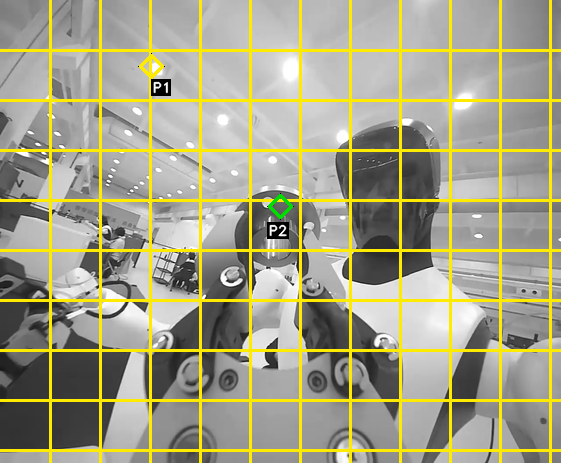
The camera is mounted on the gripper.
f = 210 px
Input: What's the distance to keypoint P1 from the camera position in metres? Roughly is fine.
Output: 4.5 metres
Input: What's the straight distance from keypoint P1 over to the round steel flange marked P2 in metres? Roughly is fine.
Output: 6.4 metres
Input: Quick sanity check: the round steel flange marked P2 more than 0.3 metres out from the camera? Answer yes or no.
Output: no
